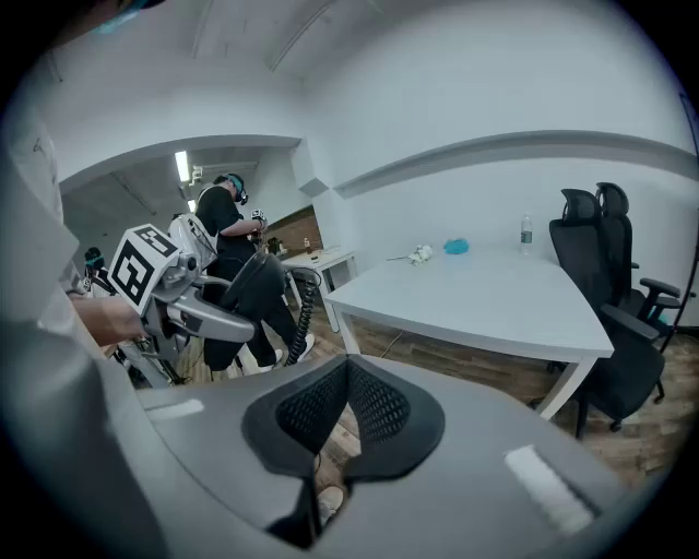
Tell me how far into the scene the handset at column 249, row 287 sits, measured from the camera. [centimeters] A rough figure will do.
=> approximately 16 cm
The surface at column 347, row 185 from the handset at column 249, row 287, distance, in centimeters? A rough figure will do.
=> approximately 185 cm
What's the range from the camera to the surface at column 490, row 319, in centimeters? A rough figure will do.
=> approximately 37 cm
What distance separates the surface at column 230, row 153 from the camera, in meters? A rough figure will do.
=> approximately 2.45 m
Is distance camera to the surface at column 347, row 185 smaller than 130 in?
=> yes
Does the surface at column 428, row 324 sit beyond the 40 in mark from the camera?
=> no
